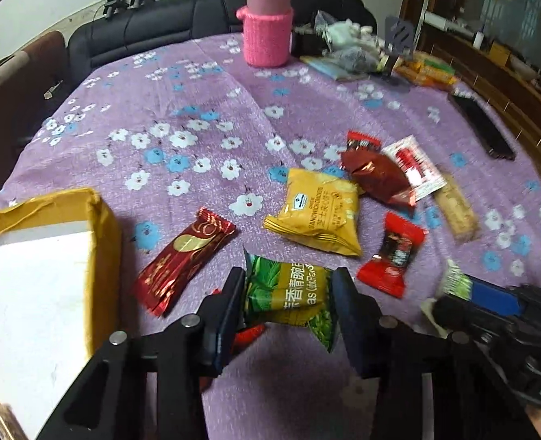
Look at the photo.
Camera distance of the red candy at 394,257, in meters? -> Approx. 0.152 m
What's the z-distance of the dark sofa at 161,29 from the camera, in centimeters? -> Approx. 90.2 cm
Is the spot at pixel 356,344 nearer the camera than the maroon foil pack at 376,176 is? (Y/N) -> Y
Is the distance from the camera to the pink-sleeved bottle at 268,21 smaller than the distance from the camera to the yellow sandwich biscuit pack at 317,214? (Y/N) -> N
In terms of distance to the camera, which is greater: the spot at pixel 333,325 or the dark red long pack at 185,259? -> The dark red long pack at 185,259
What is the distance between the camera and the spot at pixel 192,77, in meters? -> Approx. 0.340 m
